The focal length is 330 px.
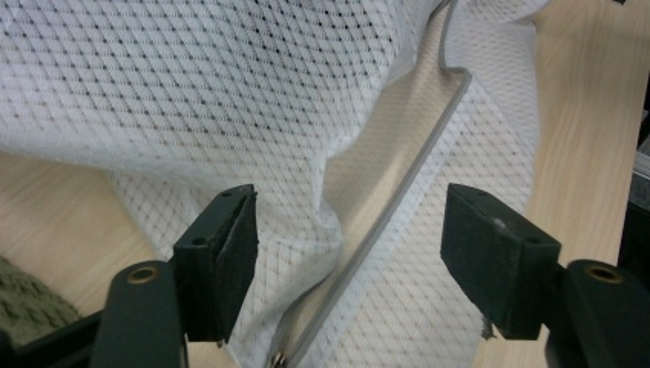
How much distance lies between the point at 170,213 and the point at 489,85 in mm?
233

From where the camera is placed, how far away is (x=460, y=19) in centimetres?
28.0

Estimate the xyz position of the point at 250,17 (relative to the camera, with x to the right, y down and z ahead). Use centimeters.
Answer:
(-3.4, -7.6, 15.1)

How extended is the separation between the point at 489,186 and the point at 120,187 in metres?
0.215

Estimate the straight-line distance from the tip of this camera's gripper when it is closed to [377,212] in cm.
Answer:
8.1

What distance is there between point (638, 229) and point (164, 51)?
42.0 cm

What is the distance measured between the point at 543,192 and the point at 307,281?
6.38 inches

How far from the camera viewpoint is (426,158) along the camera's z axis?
0.674 feet

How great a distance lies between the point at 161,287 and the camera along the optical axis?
0.207ft

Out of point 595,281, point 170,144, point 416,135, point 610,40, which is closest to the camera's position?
point 595,281

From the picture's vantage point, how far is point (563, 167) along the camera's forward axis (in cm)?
22.2

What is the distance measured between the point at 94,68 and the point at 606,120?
328 mm

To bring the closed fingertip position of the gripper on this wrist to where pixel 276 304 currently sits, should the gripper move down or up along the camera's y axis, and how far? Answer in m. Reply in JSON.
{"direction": "down", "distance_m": 0.048}

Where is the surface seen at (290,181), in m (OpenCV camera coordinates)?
(-0.017, -0.001, 0.165)

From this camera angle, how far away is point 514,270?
0.231 feet

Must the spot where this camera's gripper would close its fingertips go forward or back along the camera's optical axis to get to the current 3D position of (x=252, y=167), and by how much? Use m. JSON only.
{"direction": "forward", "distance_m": 0.047}

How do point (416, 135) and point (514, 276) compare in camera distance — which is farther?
point (416, 135)

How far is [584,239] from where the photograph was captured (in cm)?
19.6

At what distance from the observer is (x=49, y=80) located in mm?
137

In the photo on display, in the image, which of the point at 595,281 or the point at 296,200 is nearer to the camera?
the point at 595,281

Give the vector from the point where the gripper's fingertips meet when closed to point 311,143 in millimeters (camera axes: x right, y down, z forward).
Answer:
(-16, -28, 52)

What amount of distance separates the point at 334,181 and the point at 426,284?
76 mm

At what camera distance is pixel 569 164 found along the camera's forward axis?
22.4 cm

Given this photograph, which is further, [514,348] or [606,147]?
[606,147]

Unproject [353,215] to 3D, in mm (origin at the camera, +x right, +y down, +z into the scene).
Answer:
(16, 18, 189)

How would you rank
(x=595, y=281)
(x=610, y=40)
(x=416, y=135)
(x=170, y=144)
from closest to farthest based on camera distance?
(x=595, y=281) → (x=170, y=144) → (x=416, y=135) → (x=610, y=40)

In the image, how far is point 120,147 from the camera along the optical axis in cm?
14.4
